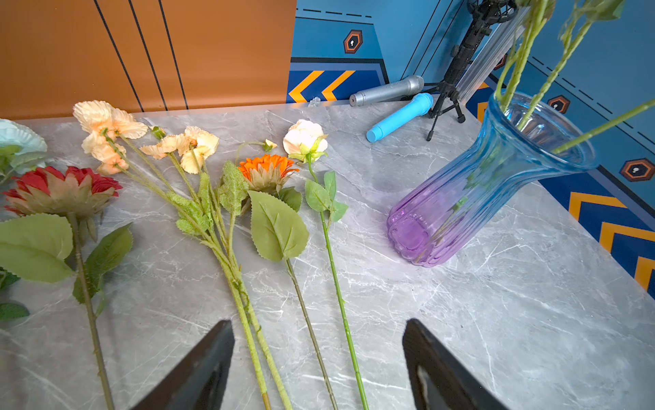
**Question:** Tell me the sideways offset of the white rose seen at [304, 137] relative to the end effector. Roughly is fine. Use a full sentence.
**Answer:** The horizontal offset in the image from the tool tip to the white rose seen at [304, 137] is 3 cm left.

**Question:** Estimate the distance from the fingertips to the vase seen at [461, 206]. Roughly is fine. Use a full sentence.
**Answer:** The straight-line distance between the gripper tips and the vase seen at [461, 206] is 24 cm.

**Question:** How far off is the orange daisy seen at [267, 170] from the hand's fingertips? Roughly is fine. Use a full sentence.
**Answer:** Right now, the orange daisy seen at [267, 170] is 24 cm from the gripper tips.

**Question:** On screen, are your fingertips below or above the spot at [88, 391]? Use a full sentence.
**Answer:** In the frame, the fingertips are above the spot at [88, 391].

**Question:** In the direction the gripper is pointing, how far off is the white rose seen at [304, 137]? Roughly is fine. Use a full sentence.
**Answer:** Projected onto the approach axis, the distance from the fingertips to the white rose seen at [304, 137] comes to 33 cm.

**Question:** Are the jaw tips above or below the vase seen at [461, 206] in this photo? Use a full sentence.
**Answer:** The jaw tips appear below the vase seen at [461, 206] in the photo.

